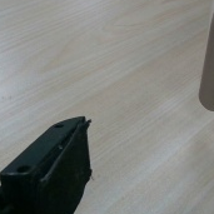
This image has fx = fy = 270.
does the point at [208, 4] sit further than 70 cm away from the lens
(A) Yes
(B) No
(B) No
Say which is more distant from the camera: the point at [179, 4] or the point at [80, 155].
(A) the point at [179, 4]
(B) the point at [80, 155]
(A) the point at [179, 4]
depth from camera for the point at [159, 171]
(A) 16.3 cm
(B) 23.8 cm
(A) 16.3 cm
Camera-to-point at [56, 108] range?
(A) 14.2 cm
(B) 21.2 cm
(B) 21.2 cm
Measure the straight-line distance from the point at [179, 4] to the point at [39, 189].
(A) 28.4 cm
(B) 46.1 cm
(A) 28.4 cm
